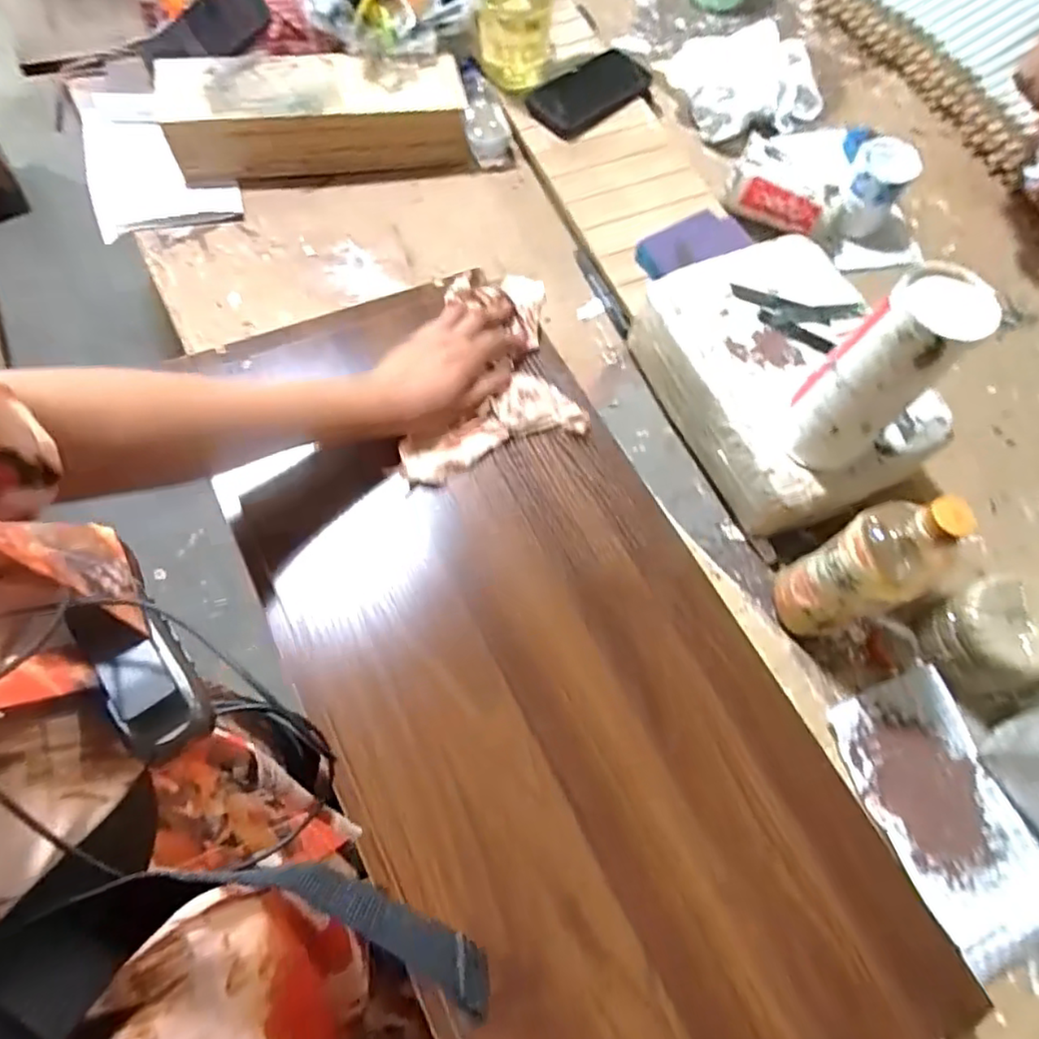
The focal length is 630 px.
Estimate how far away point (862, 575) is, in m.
0.488
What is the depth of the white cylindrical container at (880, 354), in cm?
50.2
